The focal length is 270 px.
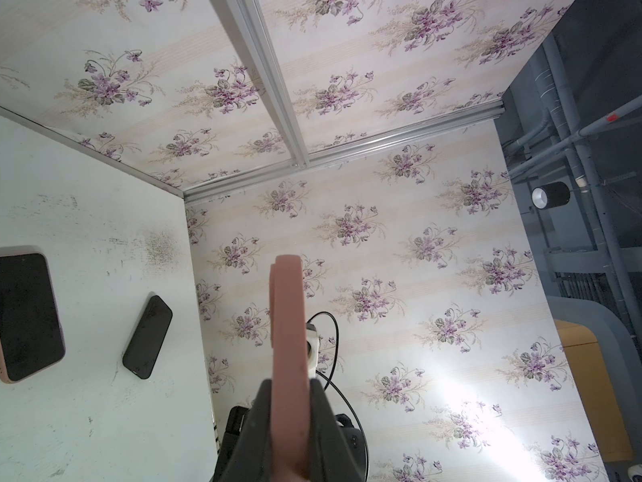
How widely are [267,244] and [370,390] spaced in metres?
0.502

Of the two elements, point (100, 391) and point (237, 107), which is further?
point (237, 107)

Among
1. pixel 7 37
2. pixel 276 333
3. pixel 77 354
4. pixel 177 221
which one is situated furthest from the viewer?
pixel 177 221

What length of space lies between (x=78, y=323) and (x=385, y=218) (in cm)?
75.0

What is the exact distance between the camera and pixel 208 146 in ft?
2.162

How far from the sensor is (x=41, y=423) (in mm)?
321

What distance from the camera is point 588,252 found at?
2318mm

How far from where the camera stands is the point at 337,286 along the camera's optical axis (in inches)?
32.64

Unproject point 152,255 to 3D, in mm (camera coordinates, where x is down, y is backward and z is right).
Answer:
(31, -597, -399)

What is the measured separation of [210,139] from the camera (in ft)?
2.077

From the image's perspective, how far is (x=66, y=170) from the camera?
1.387 ft

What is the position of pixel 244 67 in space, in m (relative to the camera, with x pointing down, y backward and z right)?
(-0.295, -0.474, -0.140)

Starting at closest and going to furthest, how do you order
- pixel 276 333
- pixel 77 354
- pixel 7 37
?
pixel 276 333 < pixel 7 37 < pixel 77 354

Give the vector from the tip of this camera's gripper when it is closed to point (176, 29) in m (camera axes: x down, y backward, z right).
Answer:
(-0.339, -0.276, -0.202)

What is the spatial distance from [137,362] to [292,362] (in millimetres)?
571

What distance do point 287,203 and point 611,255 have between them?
242.1 centimetres

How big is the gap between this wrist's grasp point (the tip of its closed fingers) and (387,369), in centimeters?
78.7

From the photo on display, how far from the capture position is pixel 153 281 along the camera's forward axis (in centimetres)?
58.4

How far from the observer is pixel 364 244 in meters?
0.834

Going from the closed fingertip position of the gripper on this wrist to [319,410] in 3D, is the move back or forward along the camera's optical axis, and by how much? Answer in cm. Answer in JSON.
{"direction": "back", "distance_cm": 1.9}

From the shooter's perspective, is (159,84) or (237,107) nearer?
(159,84)

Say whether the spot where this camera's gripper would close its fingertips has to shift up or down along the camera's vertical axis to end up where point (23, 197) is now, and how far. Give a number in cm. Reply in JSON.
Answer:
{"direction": "up", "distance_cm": 10.9}

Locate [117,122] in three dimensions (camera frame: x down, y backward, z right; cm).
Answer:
(-21.6, -48.2, -39.7)

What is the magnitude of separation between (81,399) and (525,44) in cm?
103.9

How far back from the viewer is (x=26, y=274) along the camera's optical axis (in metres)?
0.327

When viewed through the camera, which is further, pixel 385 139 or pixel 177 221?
pixel 385 139

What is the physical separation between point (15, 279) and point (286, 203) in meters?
0.633
